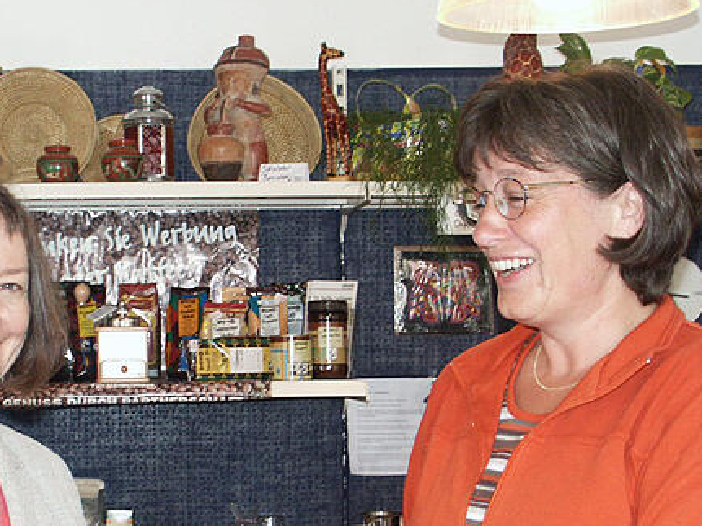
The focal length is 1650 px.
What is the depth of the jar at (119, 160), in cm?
346.0
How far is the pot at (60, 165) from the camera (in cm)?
347.0
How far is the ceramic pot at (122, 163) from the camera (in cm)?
346.0
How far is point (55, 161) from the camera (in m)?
3.428
